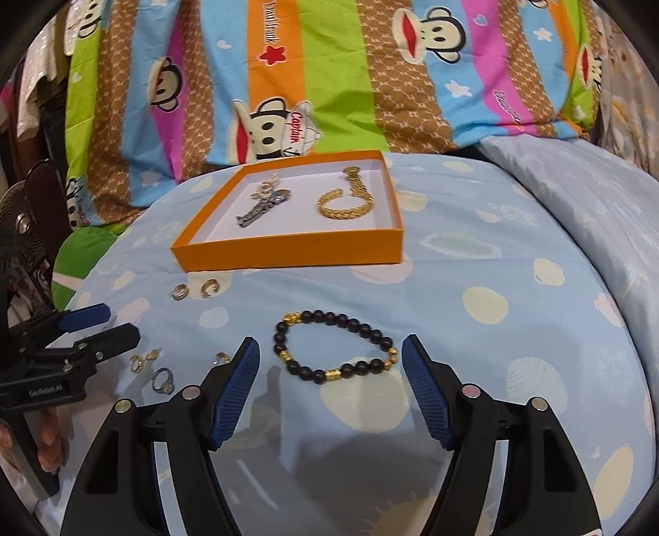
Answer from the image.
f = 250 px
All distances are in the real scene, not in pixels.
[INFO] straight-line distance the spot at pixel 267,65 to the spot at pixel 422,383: 66 cm.
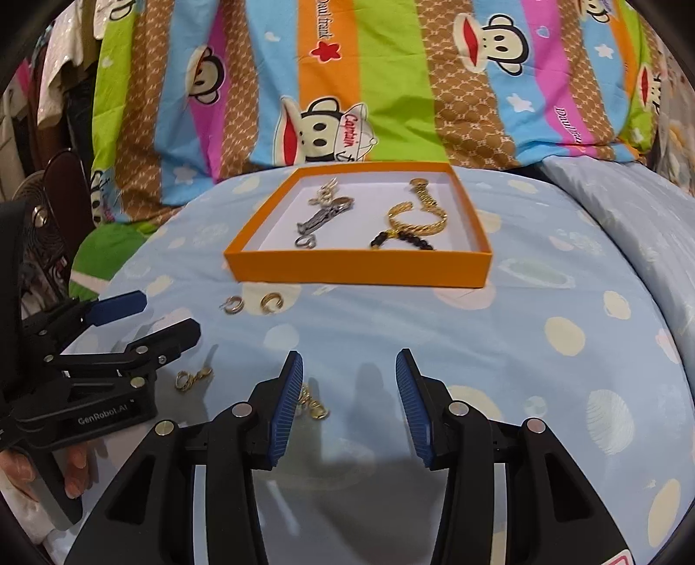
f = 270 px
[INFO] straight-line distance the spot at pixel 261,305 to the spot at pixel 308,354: 6 cm.
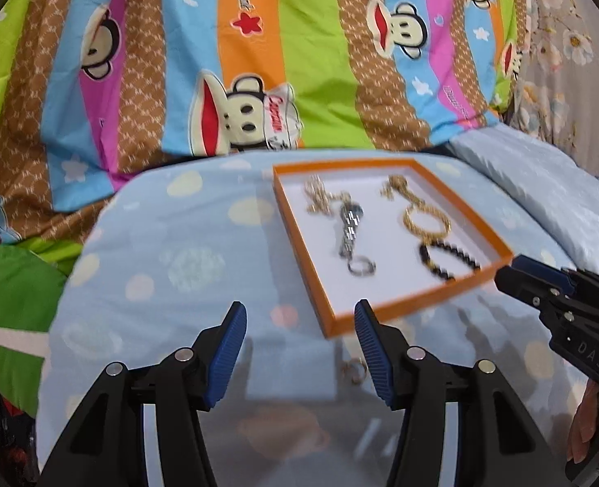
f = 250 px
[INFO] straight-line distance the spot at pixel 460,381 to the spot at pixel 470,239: 24 cm.
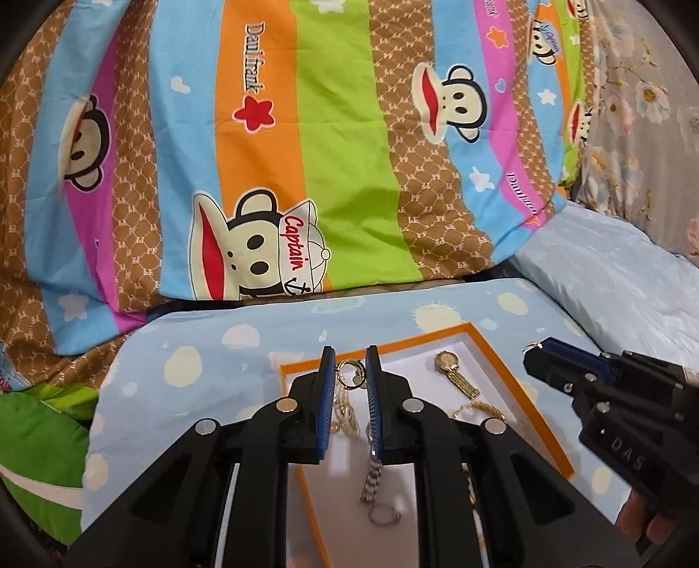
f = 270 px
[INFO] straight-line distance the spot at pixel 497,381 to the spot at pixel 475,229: 28 cm.
